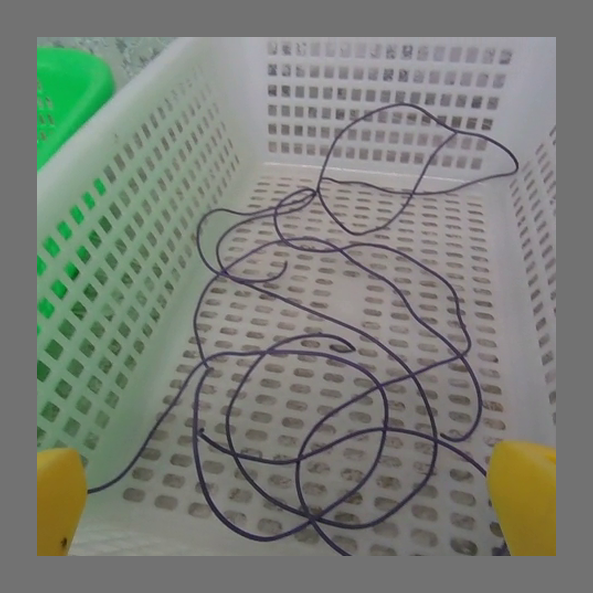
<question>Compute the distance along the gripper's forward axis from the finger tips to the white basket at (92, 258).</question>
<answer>11.8 centimeters</answer>
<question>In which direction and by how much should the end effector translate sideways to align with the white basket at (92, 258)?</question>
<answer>8.7 centimeters left</answer>
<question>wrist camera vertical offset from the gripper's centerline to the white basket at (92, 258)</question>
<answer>0.6 centimeters up</answer>
